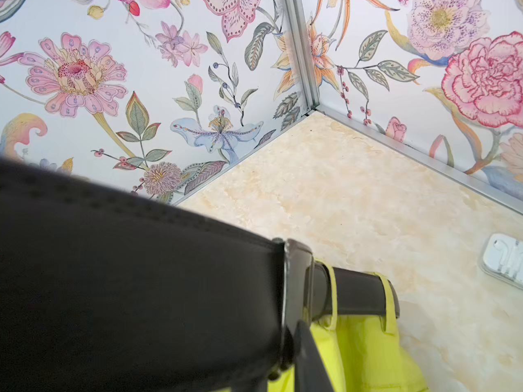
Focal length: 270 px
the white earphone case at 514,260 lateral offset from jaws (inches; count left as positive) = -11.7
